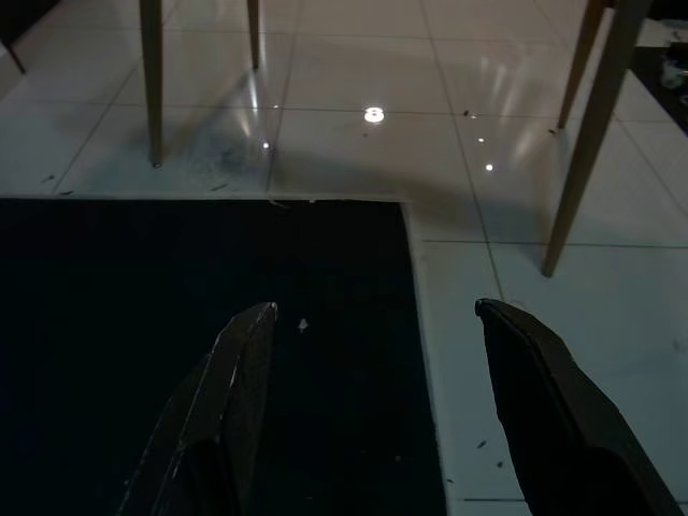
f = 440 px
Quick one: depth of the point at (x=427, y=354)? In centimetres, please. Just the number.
86.0
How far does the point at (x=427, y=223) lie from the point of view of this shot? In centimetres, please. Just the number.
106.6
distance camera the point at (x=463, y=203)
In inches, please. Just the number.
43.8
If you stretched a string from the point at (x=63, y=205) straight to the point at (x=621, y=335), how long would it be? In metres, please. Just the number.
1.311
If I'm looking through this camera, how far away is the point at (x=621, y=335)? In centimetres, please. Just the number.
89.4
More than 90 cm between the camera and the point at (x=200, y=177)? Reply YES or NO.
YES.
